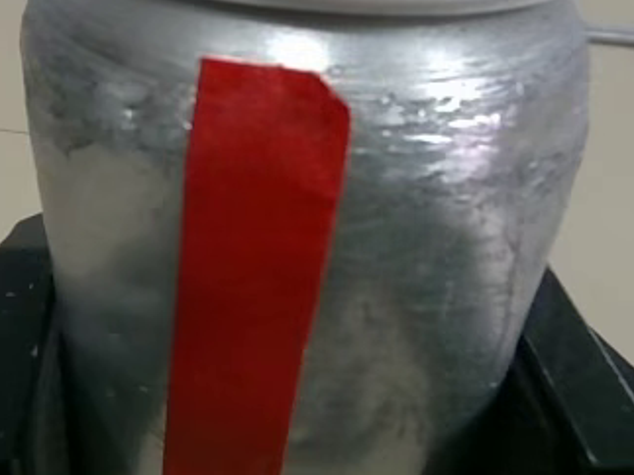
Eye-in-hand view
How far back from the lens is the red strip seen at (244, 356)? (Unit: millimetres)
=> Somewhere near 59 millimetres.
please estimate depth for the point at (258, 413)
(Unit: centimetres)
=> 6.1 centimetres, roughly.
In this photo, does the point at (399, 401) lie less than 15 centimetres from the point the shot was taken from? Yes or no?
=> Yes
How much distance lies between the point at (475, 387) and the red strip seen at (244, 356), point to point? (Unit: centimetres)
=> Best guess: 2.1 centimetres.
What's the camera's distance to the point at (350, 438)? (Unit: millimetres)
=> 64 millimetres.
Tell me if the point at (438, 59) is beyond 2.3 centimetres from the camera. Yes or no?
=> Yes
